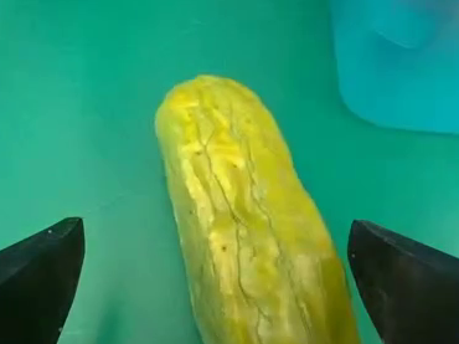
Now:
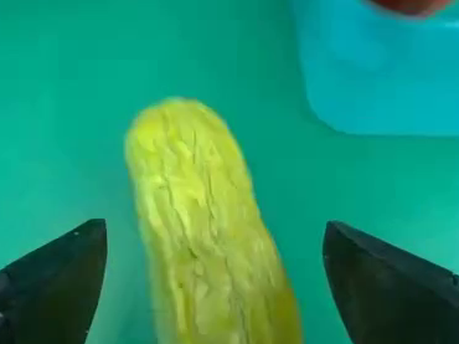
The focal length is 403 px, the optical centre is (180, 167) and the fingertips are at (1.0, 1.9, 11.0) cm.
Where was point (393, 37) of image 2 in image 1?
[440, 15]
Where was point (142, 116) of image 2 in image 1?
[175, 90]
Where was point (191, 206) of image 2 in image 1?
[231, 171]
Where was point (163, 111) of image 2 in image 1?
[197, 84]
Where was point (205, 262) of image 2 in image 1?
[249, 225]
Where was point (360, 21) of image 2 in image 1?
out of view
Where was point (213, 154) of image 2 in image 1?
[250, 123]
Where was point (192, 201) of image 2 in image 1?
[232, 167]
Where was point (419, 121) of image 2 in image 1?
out of view
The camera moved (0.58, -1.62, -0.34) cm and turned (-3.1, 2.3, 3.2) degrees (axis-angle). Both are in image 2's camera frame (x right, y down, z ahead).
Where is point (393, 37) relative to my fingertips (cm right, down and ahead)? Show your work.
Match in image 1: (440, 15)
Lens distortion: small
With the camera's turn undone = (440, 15) rotated by (3.1, -2.3, -3.2) degrees = (414, -20)
Parallax in y = -20 − 37 = -57 px
Pixels from centre = -20 − 167 = -187 px
Depth = (focal length × move down − pixels from centre × move ahead) ÷ parallax = (403 × (-1.62) − (-187) × (-0.34)) ÷ (-57) = (-652.86 − 63.58) ÷ (-57) = -716.44 ÷ (-57) = 12.6 cm
Right of the camera = (x − centre x) × depth ÷ focal length = (393 − 180) × 12.6 ÷ 403 = 6.7 cm
Down from the camera = (y − centre y) × depth ÷ focal length = (37 − 167) × 12.6 ÷ 403 = -4.1 cm
Offset = (right, down, depth) − fingertips = (6.7, -4.1, 12.6) − (1.0, 1.9, 11.0) = (5.7, -6.0, 1.6) cm
Between the fingers? no
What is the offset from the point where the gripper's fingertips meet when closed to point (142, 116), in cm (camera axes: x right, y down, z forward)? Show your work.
Match in image 1: (175, 90)
Lens distortion: small
With the camera's turn undone = (175, 90) rotated by (3.1, -2.3, -3.2) degrees = (154, 68)
Parallax in y = 68 − 116 = -48 px
Pixels from centre = 68 − 167 = -99 px
Depth = (focal length × move down − pixels from centre × move ahead) ÷ parallax = (403 × (-1.62) − (-99) × (-0.34)) ÷ (-48) = (-652.86 − 33.66) ÷ (-48) = -686.52 ÷ (-48) = 14.3 cm
Right of the camera = (x − centre x) × depth ÷ focal length = (142 − 180) × 14.3 ÷ 403 = -1.3 cm
Down from the camera = (y − centre y) × depth ÷ focal length = (116 − 167) × 14.3 ÷ 403 = -1.8 cm
Offset = (right, down, depth) − fingertips = (-1.3, -1.8, 14.3) − (1.0, 1.9, 11.0) = (-2.3, -3.7, 3.3) cm
Between the fingers? no
